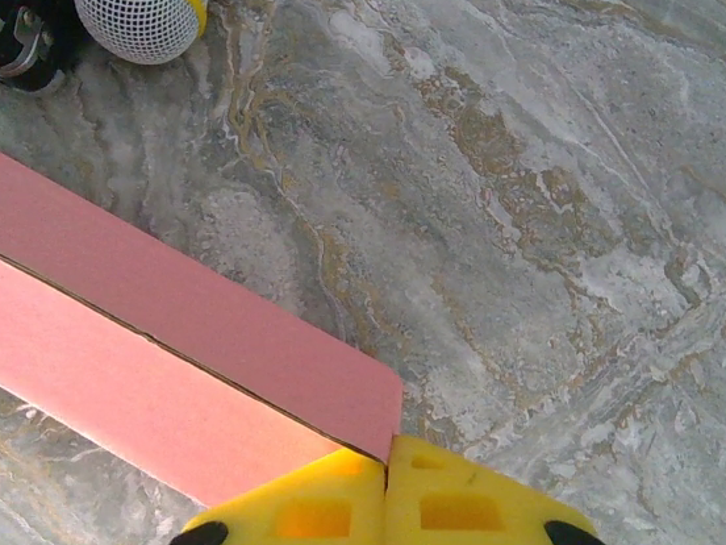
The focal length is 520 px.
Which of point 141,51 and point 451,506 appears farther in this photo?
point 141,51

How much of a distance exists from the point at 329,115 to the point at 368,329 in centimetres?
10.3

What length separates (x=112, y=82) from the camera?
24.3 centimetres

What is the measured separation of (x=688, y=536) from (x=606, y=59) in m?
0.232

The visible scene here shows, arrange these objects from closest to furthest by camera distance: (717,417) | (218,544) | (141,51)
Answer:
1. (218,544)
2. (141,51)
3. (717,417)

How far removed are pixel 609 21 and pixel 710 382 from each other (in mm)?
185

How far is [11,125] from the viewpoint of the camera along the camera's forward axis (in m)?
0.239

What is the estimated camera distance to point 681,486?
0.769 feet

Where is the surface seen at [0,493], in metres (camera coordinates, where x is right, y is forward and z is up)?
(-0.156, 0.225, -0.095)

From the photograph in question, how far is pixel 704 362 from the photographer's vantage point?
0.240 m

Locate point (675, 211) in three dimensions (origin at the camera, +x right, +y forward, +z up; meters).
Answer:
(0.154, 0.246, 0.030)

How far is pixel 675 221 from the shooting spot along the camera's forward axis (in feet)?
0.807

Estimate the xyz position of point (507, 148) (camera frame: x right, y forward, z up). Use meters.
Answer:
(0.070, 0.246, 0.060)

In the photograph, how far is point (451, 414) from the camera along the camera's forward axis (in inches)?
9.21

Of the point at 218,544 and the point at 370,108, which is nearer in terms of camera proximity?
the point at 218,544

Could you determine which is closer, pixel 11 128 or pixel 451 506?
pixel 451 506

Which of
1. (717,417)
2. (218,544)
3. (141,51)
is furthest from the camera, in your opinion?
(717,417)

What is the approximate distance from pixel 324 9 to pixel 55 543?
0.888 ft

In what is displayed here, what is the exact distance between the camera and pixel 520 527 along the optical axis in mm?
61

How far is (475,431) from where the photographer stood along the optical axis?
0.767ft

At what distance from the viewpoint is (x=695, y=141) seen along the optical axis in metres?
0.250

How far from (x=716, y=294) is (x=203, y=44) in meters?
0.276

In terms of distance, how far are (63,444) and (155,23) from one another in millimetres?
183
